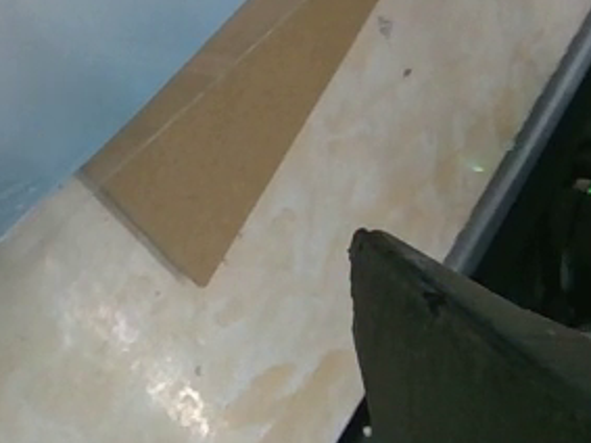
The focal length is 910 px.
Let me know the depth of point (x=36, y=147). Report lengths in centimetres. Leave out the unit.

17.0

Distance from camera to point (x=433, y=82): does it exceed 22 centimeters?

Yep

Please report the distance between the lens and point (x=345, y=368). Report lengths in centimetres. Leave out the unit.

27.7

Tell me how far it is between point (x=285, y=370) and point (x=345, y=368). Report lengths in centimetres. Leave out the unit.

2.9

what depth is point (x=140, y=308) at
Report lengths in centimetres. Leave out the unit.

20.4

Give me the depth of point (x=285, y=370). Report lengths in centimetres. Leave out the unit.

25.3

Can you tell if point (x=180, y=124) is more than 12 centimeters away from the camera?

Yep

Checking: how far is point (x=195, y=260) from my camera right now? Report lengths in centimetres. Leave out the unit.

21.3

